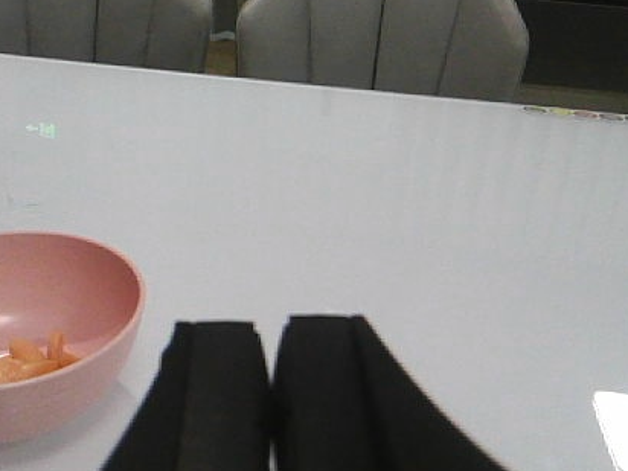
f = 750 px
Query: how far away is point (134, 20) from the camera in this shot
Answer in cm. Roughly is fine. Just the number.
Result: 131
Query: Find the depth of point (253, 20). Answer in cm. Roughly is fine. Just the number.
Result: 119
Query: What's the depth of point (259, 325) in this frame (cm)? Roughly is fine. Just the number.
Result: 45
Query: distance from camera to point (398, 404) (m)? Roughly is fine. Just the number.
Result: 0.09
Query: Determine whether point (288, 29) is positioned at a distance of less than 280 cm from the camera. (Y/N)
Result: Y
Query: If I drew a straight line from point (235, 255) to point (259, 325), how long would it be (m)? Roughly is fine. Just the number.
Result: 0.08
